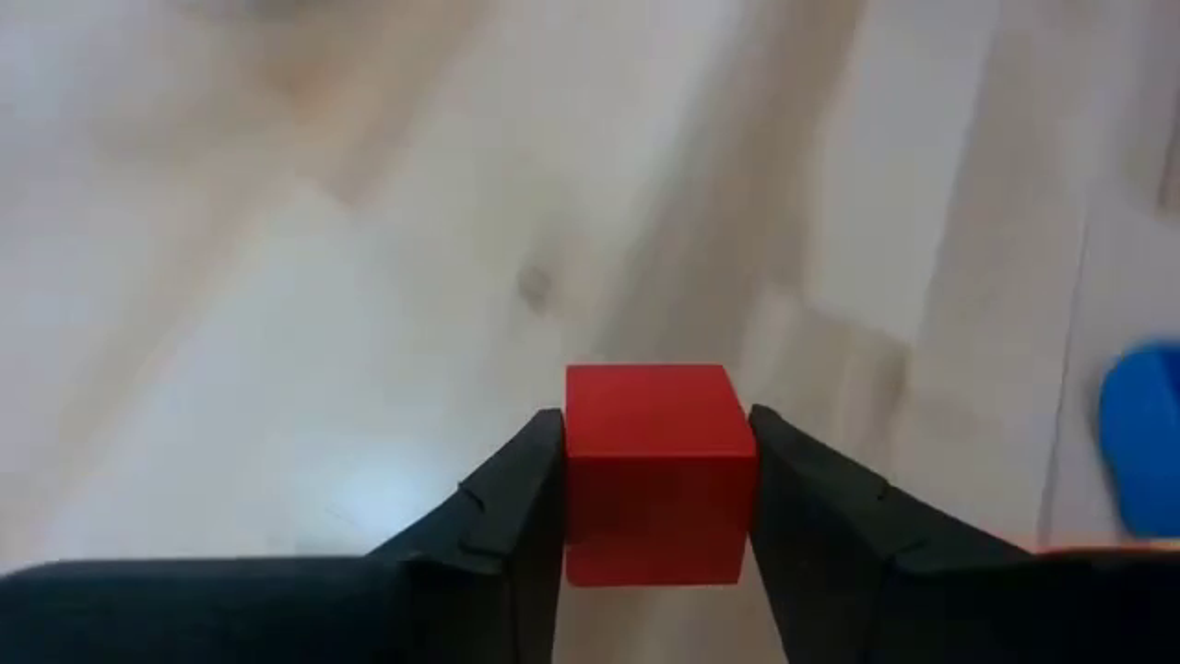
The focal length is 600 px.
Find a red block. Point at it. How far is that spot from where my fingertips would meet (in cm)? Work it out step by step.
Where the fingertips would meet: pixel (650, 441), depth: about 11.0 cm
Red block: pixel (660, 463), depth: about 9.0 cm
Ahead = object depth - fingertip depth = 9.0 - 11.0 = -2.0 cm
Right of the fingertips: about 0.0 cm
Down from the fingertips: about 0.0 cm
Distance = sqrt(ahead^2 + right^2 + down^2) = sqrt((-2.0)^2 + 0.0^2 + 0.0^2) = 2.0 cm
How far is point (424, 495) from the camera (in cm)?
13.8
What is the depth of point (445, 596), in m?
0.04
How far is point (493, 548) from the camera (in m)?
0.06
